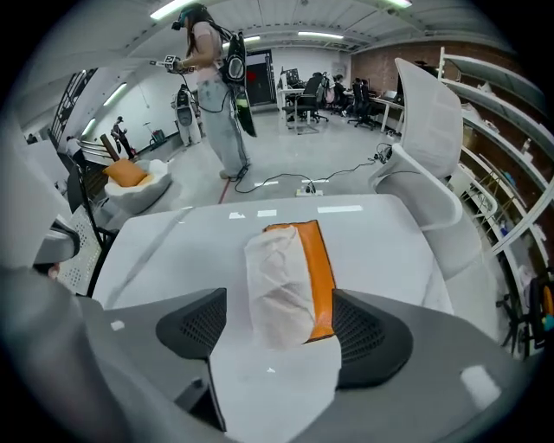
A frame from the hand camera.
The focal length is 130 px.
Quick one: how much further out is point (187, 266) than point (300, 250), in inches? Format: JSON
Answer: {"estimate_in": 3.4}
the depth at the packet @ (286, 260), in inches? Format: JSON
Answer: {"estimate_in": 5.7}
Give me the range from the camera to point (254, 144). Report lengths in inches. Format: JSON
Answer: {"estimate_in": 70.1}
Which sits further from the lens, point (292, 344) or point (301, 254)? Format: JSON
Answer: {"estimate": "point (301, 254)"}
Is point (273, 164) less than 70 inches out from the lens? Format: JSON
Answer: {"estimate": true}
